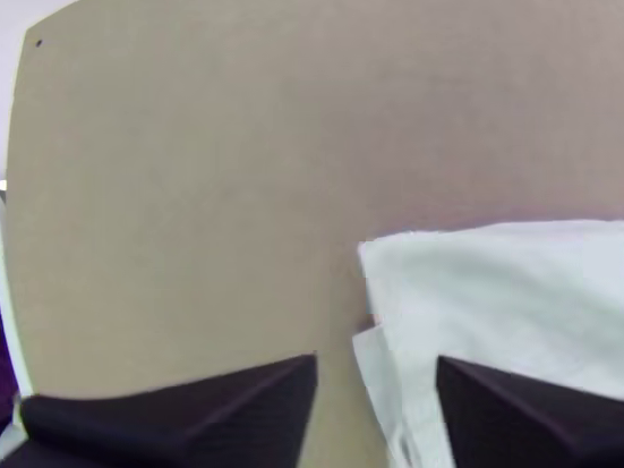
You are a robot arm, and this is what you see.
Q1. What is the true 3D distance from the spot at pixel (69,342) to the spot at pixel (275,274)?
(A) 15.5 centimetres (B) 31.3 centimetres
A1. (A)

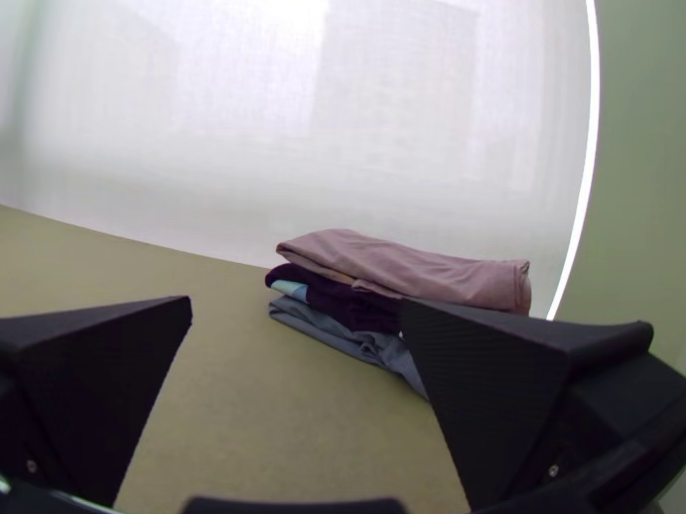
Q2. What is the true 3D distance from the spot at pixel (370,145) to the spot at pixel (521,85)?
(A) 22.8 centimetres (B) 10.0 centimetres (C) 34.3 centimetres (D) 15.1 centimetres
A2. (C)

